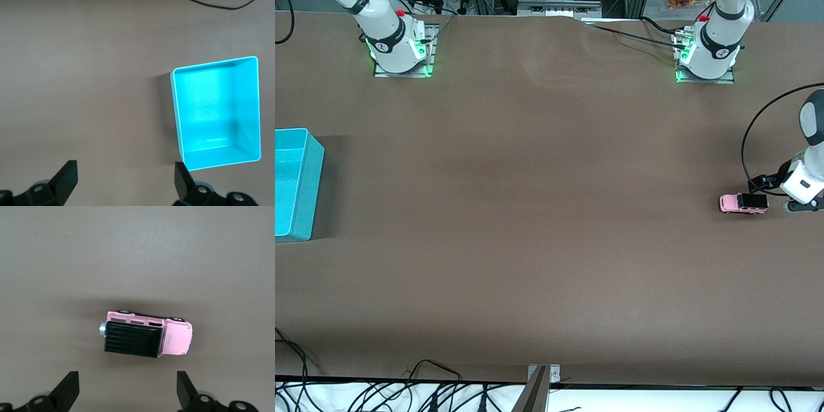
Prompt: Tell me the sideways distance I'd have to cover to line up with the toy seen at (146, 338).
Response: 20 mm right

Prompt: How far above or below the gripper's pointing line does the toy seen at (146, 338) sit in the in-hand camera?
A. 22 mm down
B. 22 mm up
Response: B

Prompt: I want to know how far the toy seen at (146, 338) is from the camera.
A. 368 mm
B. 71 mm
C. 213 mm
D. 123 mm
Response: C

